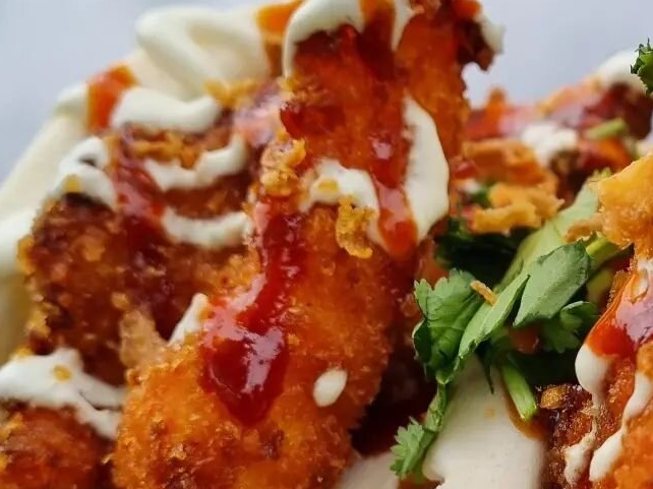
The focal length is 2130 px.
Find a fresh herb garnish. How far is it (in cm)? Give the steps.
Pixel: (498, 324)
Edges: (393, 468), (595, 195)
Apparent span = sqrt((595 - 393)**2 + (468 - 195)**2) = 340 px
True span ~ 4.1 cm
Depth = focal length * true span / apparent span = 2130 * 4.1 / 340 = 25.7 cm
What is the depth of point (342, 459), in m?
0.27
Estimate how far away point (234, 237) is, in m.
0.28
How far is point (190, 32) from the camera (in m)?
0.31
